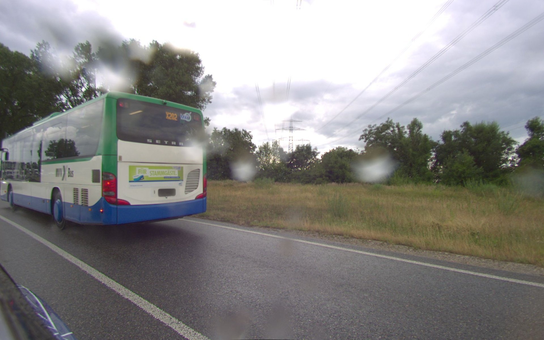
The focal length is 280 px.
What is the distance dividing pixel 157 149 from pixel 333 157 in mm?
34542

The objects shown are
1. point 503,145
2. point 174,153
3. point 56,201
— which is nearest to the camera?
point 174,153

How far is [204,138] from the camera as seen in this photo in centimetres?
584

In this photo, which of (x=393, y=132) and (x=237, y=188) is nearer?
(x=237, y=188)

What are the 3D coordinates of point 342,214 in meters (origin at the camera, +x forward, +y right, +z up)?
(11.54, 3.07, -1.79)

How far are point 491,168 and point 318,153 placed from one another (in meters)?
27.4

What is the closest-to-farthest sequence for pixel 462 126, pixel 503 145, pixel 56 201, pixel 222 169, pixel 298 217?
pixel 222 169 → pixel 56 201 → pixel 298 217 → pixel 503 145 → pixel 462 126

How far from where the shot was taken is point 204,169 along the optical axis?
576 cm

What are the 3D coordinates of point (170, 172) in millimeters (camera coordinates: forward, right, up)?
(5119, -1759, -52)

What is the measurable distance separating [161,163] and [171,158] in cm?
21

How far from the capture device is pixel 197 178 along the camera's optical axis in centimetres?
561

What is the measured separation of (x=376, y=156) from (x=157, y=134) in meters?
39.5

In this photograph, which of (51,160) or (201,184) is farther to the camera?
(51,160)

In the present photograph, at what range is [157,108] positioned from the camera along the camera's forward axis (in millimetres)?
4923

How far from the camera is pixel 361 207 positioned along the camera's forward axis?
15089 mm

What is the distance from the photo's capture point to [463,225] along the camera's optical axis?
25.2 ft

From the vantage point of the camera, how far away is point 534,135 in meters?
33.0

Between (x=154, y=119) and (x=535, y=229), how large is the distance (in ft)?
29.2

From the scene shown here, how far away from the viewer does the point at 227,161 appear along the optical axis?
20.6ft

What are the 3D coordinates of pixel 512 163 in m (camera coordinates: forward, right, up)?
(36.43, 31.60, 0.68)

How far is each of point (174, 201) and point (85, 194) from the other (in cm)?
234

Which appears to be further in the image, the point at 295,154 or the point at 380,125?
the point at 295,154

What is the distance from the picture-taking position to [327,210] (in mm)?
14094
